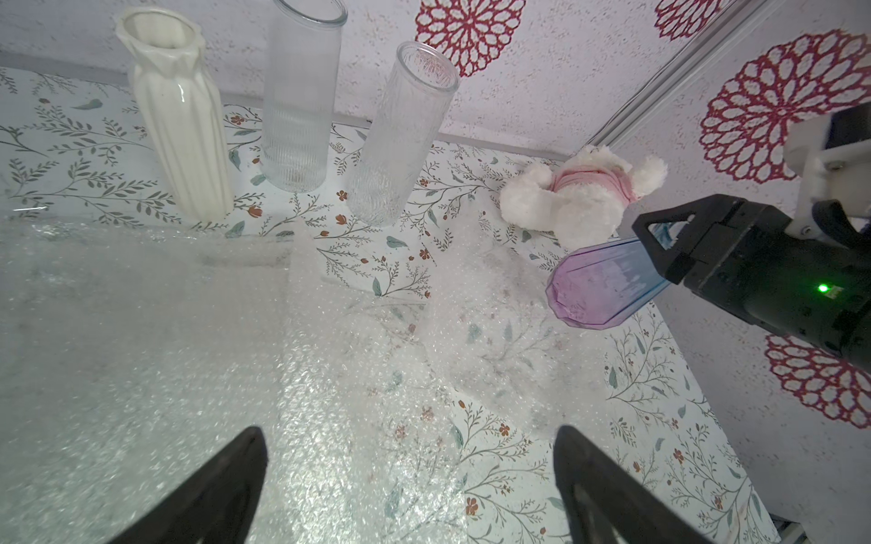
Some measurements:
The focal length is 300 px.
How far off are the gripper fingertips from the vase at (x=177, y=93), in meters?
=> 0.269m
